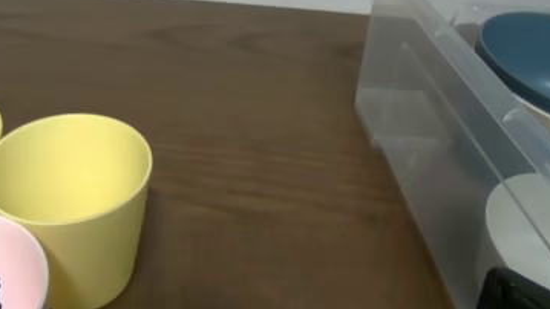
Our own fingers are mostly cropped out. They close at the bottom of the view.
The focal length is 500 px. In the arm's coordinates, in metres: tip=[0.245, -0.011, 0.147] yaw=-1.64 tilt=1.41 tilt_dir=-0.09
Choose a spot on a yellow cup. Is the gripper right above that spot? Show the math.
Yellow cup: at (68, 167)
Spot straight below the gripper: below the image
Error right in the image ≈ -0.077 m
Error up in the image ≈ 0.151 m
Image right, in the arm's axes = (cos(yaw), sin(yaw)) = (cos(-1.64), sin(-1.64)) = (-0.069, -0.998)
Image up, in the arm's axes = (-sin(yaw), cos(yaw)) = (0.998, -0.069)
Move = error right * image right + error up * image up = -0.077 * (-0.069, -0.998) + 0.151 * (0.998, -0.069) = (0.156, 0.066) m
Goal = tip + move = (0.245, -0.011) + (0.156, 0.066) = (0.401, 0.055) m
Distance to move = sqrt(0.156^2 + 0.066^2) = 0.169 m
Lined up (within 0.02 m)? 0.169 >= 0.02, so no
